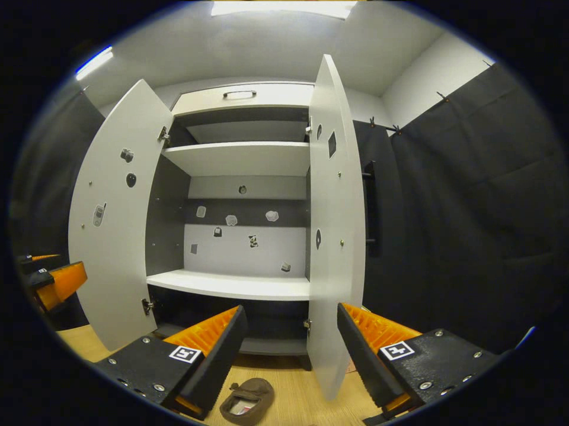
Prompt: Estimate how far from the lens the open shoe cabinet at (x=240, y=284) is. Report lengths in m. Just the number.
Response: 0.516

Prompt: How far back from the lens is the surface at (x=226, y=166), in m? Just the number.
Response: 0.691

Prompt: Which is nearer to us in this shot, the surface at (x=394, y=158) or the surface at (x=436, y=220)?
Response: surface at (x=436, y=220)

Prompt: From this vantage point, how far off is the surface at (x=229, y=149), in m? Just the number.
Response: 0.551

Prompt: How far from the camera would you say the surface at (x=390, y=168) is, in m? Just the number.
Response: 0.953

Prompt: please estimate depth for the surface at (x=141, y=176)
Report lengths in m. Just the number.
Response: 0.406

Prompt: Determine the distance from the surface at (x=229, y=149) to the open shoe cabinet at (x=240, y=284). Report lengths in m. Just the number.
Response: 0.473

